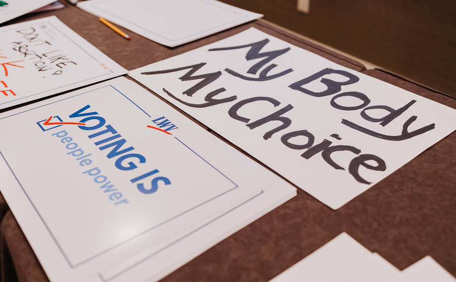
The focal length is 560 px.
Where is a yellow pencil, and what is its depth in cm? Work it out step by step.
Position in the image: (114, 28)
Edge pixels: (98, 18), (129, 38)
Apparent span = √((129 − 98)² + (38 − 18)²) = 37 px
Physical span ≈ 8.0 cm
Depth = focal length × physical span ÷ apparent span = 560 × 8.0 ÷ 37 = 121.1 cm
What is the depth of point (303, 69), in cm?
101.6
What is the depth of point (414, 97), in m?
0.912
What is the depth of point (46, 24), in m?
1.239
